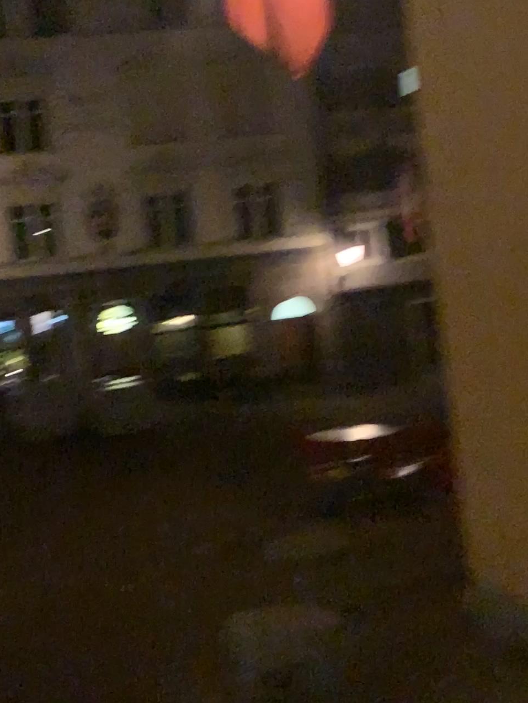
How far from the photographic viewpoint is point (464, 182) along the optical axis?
3815mm

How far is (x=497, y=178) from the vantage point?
3.59 m

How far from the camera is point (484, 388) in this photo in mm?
3857

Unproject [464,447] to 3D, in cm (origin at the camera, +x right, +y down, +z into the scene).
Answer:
(90, 43, 404)

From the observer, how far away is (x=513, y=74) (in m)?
3.41

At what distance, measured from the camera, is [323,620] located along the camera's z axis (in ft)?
12.2

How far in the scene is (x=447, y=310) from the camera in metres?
4.05

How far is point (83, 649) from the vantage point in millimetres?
4497

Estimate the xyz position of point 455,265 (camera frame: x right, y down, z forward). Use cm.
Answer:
(85, -38, 396)

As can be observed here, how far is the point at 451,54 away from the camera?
3.77 metres

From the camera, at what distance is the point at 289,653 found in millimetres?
3627
